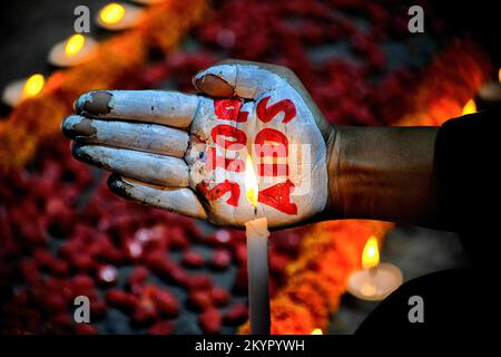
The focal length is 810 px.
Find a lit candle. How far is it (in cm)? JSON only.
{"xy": [256, 258], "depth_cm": 46.5}
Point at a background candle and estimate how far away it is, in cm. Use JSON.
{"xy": [374, 276], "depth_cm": 74.2}
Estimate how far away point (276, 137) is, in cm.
61.6
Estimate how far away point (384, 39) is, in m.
0.947
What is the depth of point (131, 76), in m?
0.885
